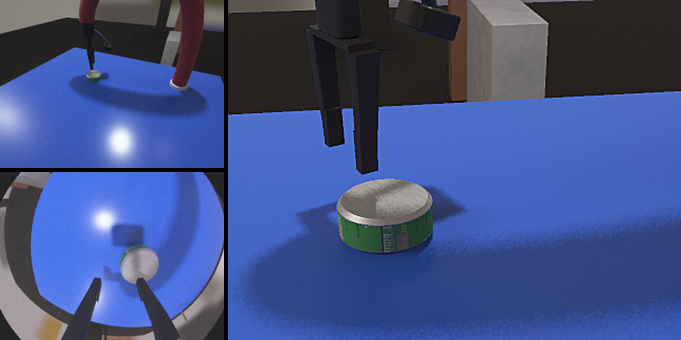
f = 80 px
If you stretched a string from the spot at pixel (133, 188) straight to the can at (138, 263), how long would it be?
160 millimetres
What's the depth to the can at (138, 263)?
139 millimetres
Which is the more faraway one, the spot at pixel (167, 207) or the spot at pixel (61, 266)?
The spot at pixel (61, 266)
What's the depth of the spot at pixel (70, 279) in this frame?
205 millimetres
How far is the spot at pixel (156, 228) located from the spot at pixel (70, 279)?
271 millimetres
What is the distance between the spot at pixel (61, 266) and the spot at pixel (167, 207), measured point to point?
322 millimetres
Hey, which is nearer the camera, the spot at pixel (133, 188) or the spot at pixel (80, 277)?
The spot at pixel (133, 188)
Find the distance between the spot at pixel (115, 264) and the camera.
181 millimetres
